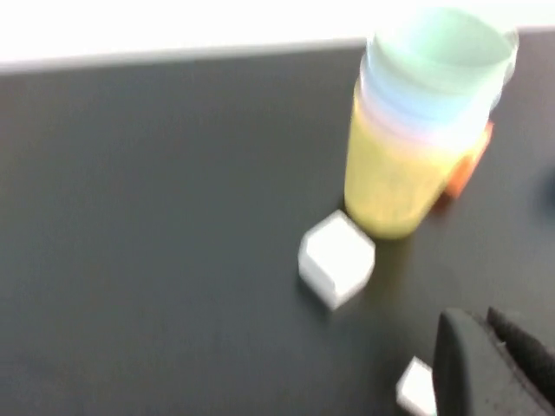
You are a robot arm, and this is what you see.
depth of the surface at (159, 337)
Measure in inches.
Close to 13.3 in.
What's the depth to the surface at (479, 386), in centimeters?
The depth is 8.3 cm.
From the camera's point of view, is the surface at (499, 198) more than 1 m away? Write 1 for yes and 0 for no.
0
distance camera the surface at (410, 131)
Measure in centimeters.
About 30.5 cm from the camera.
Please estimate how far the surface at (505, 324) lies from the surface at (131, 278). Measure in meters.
Close to 0.299 m.
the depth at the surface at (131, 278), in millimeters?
Estimated at 365 mm.
